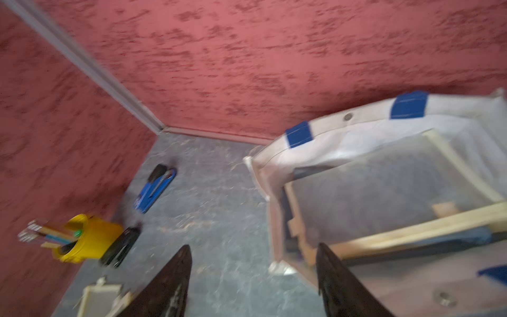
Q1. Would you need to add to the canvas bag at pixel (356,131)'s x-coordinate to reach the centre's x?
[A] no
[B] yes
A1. A

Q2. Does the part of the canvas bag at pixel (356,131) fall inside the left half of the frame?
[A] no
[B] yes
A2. A

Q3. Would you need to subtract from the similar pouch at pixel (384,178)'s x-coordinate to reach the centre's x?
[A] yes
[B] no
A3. A

